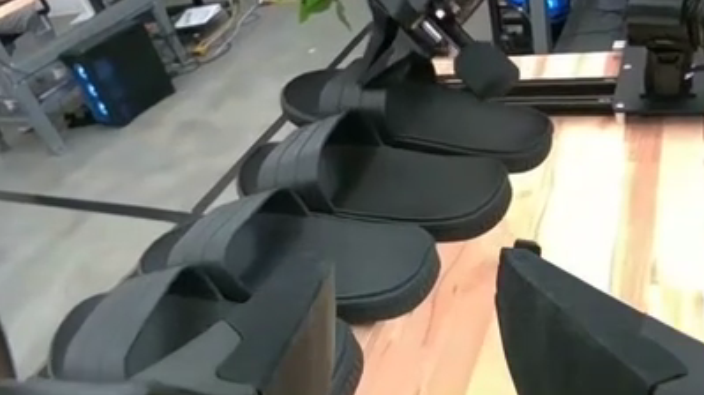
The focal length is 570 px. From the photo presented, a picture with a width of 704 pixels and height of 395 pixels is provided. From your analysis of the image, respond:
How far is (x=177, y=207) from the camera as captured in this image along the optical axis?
8.181 ft

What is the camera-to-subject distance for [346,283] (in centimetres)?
37.7

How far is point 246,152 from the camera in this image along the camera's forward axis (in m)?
2.733

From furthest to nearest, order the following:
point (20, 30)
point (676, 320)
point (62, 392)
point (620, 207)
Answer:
point (20, 30) → point (620, 207) → point (676, 320) → point (62, 392)

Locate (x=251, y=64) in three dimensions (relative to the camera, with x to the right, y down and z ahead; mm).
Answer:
(-640, -854, 3645)

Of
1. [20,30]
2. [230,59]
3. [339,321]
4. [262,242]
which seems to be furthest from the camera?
[230,59]

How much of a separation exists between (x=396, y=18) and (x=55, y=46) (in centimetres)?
334.2

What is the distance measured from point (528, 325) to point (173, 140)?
313.7 centimetres

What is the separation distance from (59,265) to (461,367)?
7.436 feet

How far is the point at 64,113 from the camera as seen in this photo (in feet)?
11.608

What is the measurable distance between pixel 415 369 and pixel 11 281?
7.760ft

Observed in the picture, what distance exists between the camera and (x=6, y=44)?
10.840 ft

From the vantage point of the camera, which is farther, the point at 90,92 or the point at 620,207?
the point at 90,92

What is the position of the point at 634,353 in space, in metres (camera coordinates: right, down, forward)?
(0.032, 0.018, 0.065)

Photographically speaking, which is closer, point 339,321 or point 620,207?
point 339,321

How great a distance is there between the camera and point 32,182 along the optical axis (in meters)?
3.085

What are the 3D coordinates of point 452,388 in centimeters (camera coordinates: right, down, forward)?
(8.8, 16.7, 50.3)

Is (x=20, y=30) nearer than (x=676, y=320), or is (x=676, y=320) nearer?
(x=676, y=320)

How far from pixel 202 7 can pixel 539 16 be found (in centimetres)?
318.9

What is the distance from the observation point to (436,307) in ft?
1.905

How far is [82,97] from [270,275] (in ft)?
11.145

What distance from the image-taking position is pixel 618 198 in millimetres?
628

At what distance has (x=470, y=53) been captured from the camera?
42.2cm
